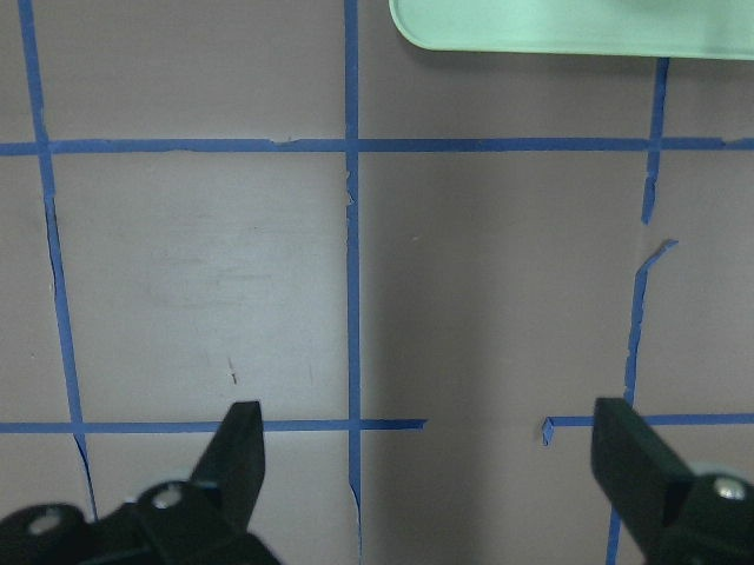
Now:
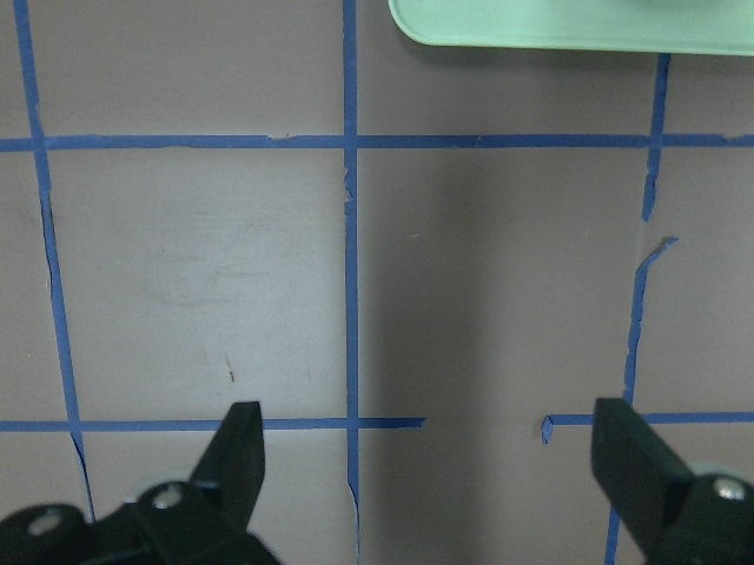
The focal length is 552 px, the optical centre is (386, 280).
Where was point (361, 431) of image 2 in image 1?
[362, 432]
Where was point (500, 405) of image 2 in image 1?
[500, 407]
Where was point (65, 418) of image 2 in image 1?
[68, 420]
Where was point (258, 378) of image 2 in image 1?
[260, 380]
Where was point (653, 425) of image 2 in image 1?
[654, 426]
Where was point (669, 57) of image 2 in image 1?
[669, 61]
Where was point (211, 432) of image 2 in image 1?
[212, 433]
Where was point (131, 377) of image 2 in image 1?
[134, 379]
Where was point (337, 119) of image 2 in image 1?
[338, 123]
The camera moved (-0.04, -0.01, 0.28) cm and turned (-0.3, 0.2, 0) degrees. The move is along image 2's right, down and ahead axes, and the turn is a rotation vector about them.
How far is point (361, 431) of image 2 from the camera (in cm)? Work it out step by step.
Match in image 1: (362, 432)
Lens distortion: small
Corrected for the turn = (362, 432) rotated by (0.3, -0.2, 0) degrees = (360, 429)
Parallax in y = 429 - 431 = -2 px, too small to triangulate
Estimated depth: about 47.5 cm
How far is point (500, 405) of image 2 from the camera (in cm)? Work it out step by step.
Match in image 1: (500, 407)
Lens distortion: small
Corrected for the turn = (500, 407) rotated by (0.3, -0.2, 0) degrees = (498, 404)
Parallax in x = 498 - 500 = -2 px, too small to triangulate
Estimated depth: about 47.3 cm
